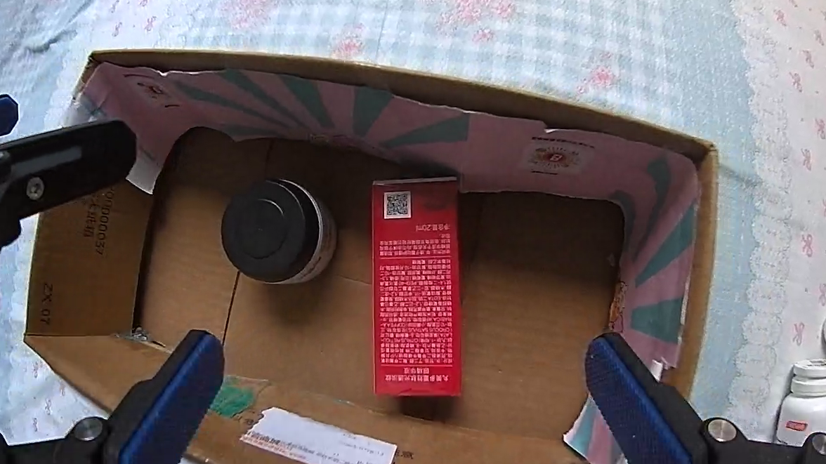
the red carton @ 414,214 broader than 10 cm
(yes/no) no
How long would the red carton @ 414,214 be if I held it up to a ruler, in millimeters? 102 mm
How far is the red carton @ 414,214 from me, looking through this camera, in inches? 8 in
